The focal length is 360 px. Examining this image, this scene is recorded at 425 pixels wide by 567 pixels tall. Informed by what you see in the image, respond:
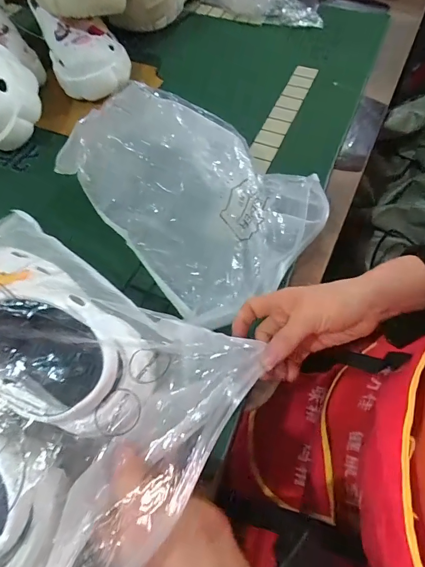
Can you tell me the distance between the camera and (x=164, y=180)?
1.466 feet

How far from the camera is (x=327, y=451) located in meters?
0.423

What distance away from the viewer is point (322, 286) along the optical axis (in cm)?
32.2

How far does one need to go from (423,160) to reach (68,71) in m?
0.636

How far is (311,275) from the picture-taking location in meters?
0.423

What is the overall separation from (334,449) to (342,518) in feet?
0.195

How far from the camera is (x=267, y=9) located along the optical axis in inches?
27.50

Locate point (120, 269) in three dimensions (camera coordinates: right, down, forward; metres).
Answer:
(-0.107, -0.020, 0.438)

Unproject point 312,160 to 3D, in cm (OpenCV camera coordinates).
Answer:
(25.0, -31.0, 86.3)

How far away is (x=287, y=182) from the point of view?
46.8 centimetres

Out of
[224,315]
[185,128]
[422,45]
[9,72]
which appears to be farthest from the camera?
[422,45]

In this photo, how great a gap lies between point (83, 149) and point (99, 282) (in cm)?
20.6

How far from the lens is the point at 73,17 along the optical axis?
21.17 inches

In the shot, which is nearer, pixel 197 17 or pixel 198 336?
pixel 198 336

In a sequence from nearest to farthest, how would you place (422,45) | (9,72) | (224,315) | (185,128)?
(224,315) → (185,128) → (9,72) → (422,45)

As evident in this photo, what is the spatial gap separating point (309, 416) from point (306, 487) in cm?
7.8

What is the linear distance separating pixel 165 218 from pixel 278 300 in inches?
7.43

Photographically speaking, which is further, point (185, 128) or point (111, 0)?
point (111, 0)

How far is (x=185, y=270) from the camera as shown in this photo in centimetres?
41.1

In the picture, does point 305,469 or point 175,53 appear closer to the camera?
point 305,469

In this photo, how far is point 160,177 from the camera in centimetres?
44.8

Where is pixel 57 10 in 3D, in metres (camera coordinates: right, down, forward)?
(-0.240, -0.423, 0.529)

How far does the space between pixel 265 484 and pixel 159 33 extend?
0.786 metres
